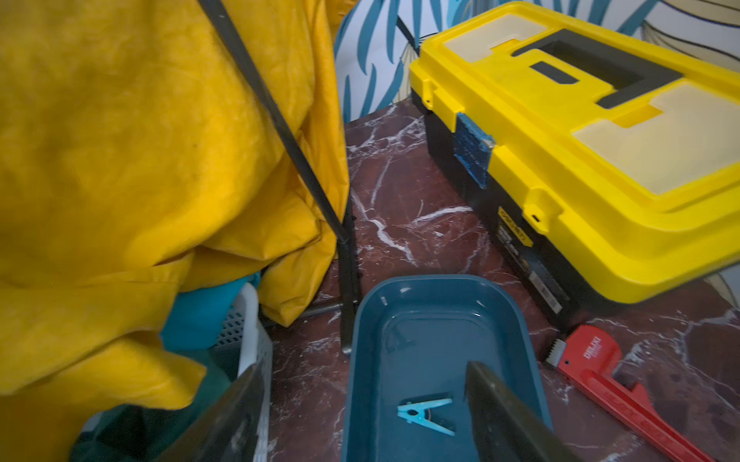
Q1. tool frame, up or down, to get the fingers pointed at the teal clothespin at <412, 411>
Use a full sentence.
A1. In the gripper's own frame, the vertical direction toward the teal clothespin at <412, 411> is down.

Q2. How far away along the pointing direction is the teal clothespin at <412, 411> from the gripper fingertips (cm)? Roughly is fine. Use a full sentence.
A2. Only counting the approach direction, the teal clothespin at <412, 411> is forward of the fingertip plane by 10 cm.

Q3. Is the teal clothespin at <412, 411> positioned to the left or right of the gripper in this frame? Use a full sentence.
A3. Aligning the TCP with the teal clothespin at <412, 411> requires a shift to the right.

